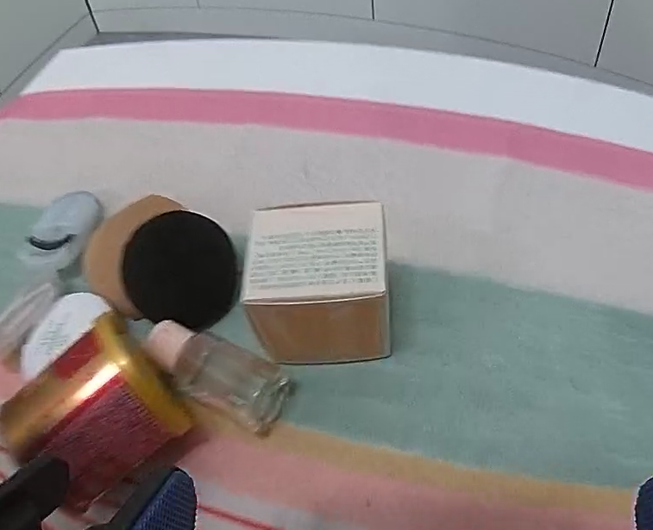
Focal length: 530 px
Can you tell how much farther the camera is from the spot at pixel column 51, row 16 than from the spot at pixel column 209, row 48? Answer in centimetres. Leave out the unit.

86

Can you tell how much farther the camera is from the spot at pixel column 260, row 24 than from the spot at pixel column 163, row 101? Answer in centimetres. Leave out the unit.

85

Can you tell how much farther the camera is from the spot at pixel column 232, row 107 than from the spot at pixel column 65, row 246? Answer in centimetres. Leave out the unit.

7

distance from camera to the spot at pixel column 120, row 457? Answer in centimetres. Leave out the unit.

18

